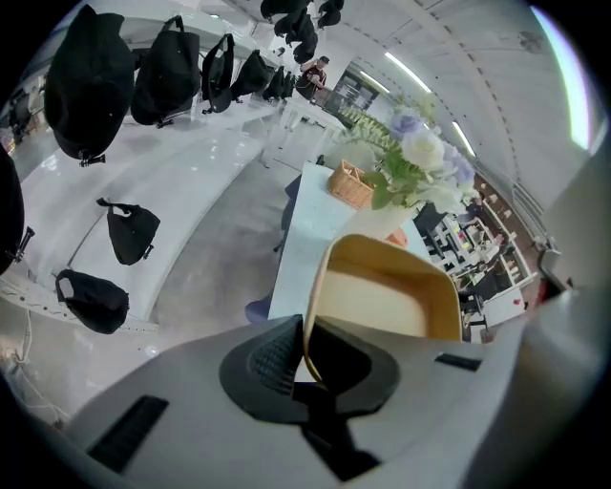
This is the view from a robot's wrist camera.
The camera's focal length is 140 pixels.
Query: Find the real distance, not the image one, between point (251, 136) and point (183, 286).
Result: About 193.8 cm.
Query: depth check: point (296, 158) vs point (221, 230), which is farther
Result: Point (296, 158).
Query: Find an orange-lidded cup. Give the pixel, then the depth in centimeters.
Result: No orange-lidded cup in view.
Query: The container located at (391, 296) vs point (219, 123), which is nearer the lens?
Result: The container located at (391, 296).
